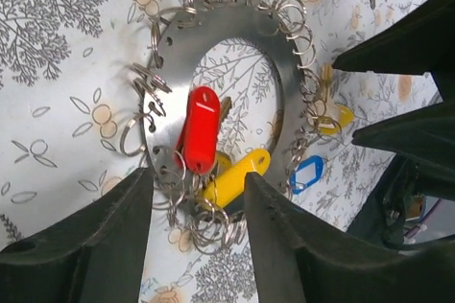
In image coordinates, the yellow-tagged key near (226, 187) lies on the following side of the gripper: right.
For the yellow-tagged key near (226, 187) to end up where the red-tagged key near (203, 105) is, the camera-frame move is 1.3 centimetres to the left, 4.5 centimetres up and 0.7 centimetres back.
